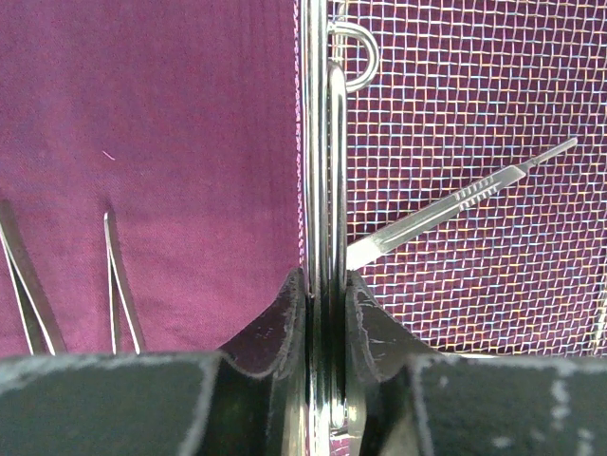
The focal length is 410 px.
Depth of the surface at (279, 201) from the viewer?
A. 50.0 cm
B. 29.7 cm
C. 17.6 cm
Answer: C. 17.6 cm
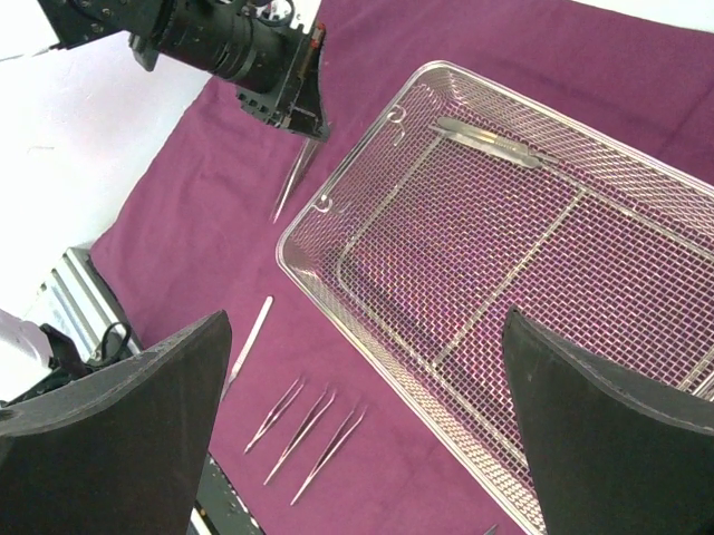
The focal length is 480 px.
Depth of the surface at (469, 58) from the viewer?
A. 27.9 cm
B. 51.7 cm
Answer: B. 51.7 cm
